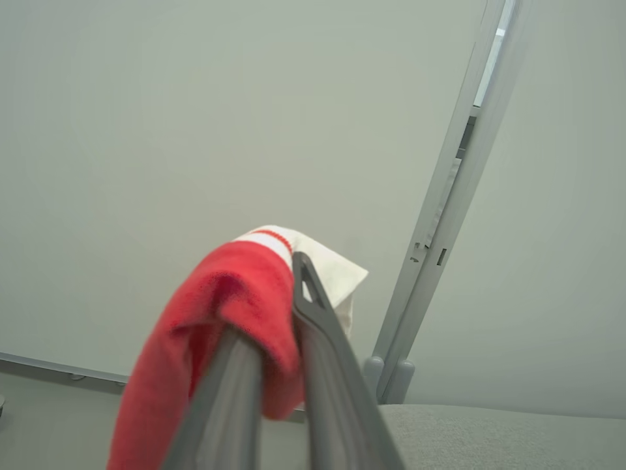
> Find the distance between point (183, 113) and the camera.
A) 17.1 centimeters B) 29.7 centimeters C) 51.5 centimeters
C) 51.5 centimeters
> Point (576, 78) vs point (477, 375), which is nearer the lens?
A) point (576, 78) B) point (477, 375)
A) point (576, 78)
> Please determine how far apart point (83, 108) and point (576, 78) are.
A) 83.4 centimeters B) 157.0 centimeters
A) 83.4 centimeters
